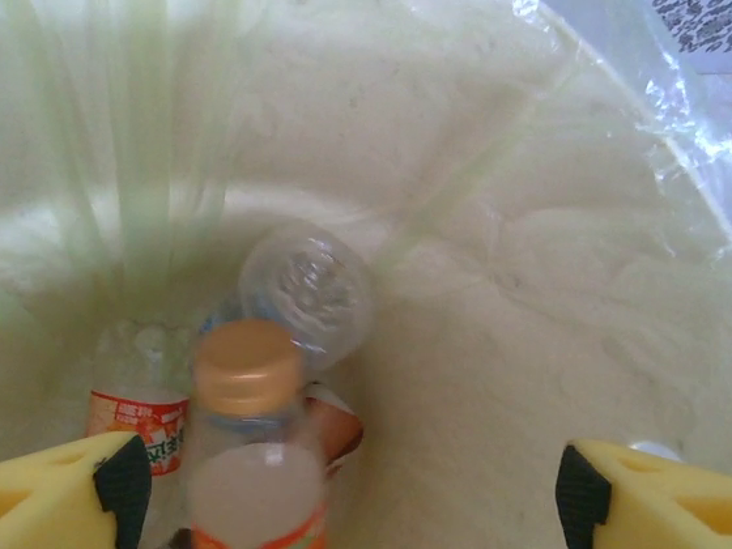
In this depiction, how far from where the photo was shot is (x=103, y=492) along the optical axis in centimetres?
7.7

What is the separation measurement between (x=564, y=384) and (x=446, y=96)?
0.310ft

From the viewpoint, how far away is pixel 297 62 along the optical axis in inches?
6.27

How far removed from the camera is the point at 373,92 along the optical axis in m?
0.159

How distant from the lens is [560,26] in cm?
11.5

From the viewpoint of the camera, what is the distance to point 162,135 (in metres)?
0.196

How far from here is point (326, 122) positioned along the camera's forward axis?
0.587ft

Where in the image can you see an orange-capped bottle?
[252, 479]

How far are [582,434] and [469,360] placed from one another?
58 mm

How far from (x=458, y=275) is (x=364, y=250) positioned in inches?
1.85

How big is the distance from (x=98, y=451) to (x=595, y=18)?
0.425ft

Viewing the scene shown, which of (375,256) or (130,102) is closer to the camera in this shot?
(130,102)

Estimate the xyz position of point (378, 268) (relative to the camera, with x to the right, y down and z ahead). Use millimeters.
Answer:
(5, -3, 223)

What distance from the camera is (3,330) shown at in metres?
0.240

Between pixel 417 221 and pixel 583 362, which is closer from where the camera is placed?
pixel 583 362

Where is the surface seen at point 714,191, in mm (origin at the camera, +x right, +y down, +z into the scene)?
(73, -17, 110)

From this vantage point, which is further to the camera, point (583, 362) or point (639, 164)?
point (583, 362)

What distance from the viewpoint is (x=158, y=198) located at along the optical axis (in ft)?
0.767
